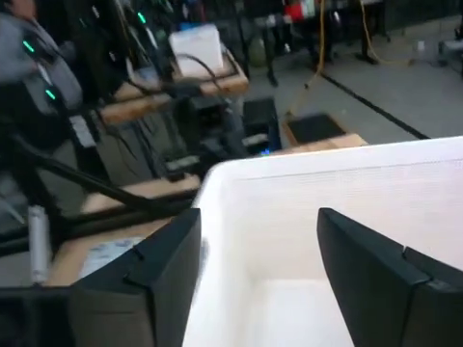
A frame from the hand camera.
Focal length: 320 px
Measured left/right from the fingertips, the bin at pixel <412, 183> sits 20 cm right.
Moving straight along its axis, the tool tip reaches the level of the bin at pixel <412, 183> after 25 cm.
